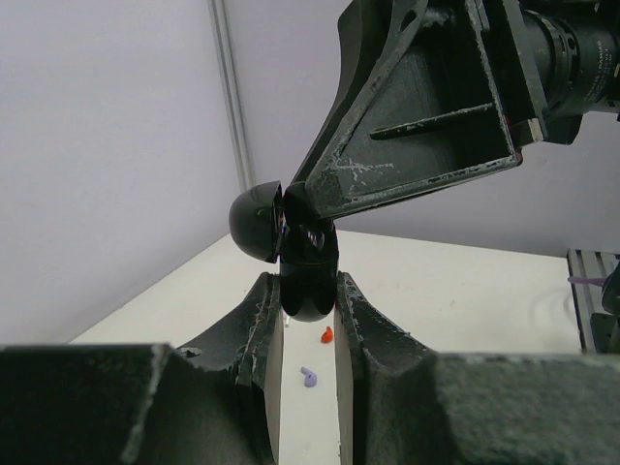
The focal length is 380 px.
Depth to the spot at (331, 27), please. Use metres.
0.738 metres.
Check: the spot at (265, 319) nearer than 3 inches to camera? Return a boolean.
False
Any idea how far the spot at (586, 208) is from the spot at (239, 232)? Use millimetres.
760 millimetres.
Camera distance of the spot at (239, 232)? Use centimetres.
12.5 centimetres.
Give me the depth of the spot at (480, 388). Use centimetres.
3.2 centimetres.
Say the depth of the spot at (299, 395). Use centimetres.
46.4 centimetres.
